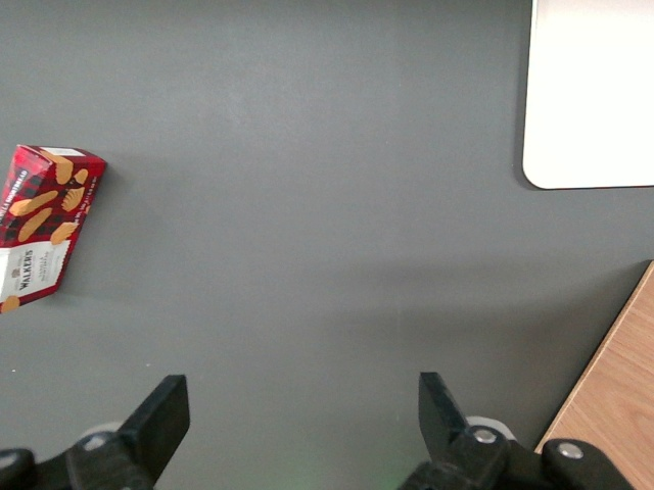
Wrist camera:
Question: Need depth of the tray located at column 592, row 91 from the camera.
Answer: Roughly 19.6 inches

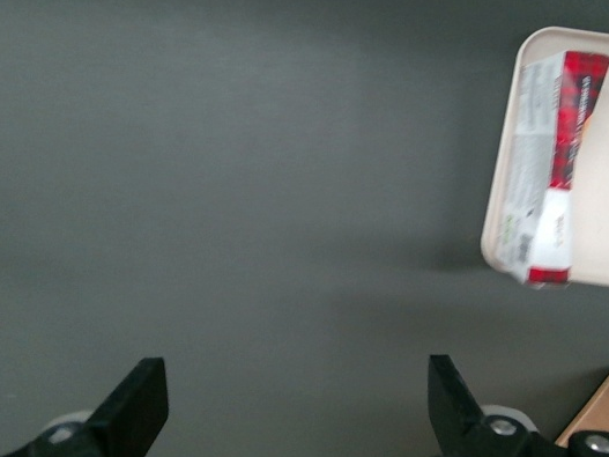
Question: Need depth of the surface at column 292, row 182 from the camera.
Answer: Roughly 19.9 inches

